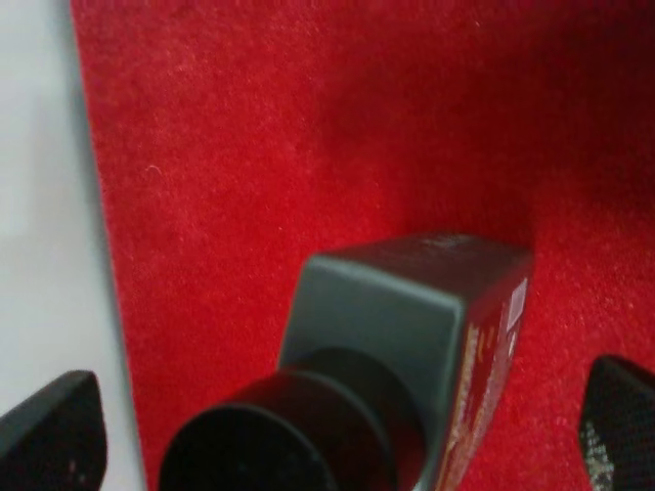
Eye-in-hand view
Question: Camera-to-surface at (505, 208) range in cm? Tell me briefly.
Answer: The depth at the surface at (505, 208) is 20.2 cm.

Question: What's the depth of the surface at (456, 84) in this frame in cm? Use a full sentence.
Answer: The surface at (456, 84) lies at roughly 20.5 cm from the camera.

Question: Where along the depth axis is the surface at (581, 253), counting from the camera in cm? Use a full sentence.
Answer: From where the picture was taken, the surface at (581, 253) is about 19.4 cm away.

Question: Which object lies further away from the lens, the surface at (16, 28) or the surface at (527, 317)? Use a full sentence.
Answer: Of the surface at (16, 28) and the surface at (527, 317), the more distant from the viewpoint is the surface at (16, 28).

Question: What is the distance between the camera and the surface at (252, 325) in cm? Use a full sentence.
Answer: Seen from the camera, the surface at (252, 325) lies at a depth of 24.4 cm.

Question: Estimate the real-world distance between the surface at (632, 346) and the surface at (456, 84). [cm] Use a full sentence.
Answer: A straight line from the surface at (632, 346) to the surface at (456, 84) would be 9.8 cm long.

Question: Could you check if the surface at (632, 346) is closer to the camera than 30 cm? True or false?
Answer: true

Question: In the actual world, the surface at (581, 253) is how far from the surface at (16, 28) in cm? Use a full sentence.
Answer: The vector from the surface at (581, 253) to the surface at (16, 28) has a length of 23.7 cm.

